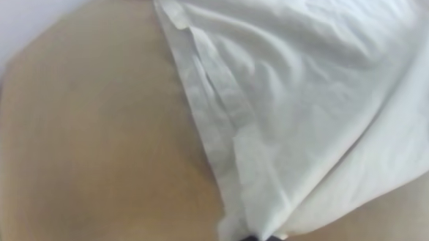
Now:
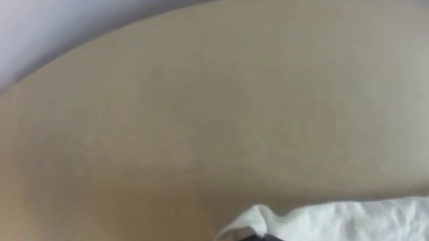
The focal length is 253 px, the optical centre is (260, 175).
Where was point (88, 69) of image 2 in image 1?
[106, 1]
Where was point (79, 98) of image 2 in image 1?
[102, 12]
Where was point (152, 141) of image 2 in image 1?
[148, 10]
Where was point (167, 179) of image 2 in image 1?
[157, 18]
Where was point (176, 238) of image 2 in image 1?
[162, 36]
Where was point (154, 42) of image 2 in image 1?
out of view
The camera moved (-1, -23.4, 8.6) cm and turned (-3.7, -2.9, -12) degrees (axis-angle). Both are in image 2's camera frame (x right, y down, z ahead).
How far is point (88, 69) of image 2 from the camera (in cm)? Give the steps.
In image 1: (106, 1)
Lens distortion: too large to triangulate
Depth ≈ 17.0 cm
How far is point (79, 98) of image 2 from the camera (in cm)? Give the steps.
In image 1: (102, 12)
Lens distortion: too large to triangulate
Depth ≈ 16.6 cm
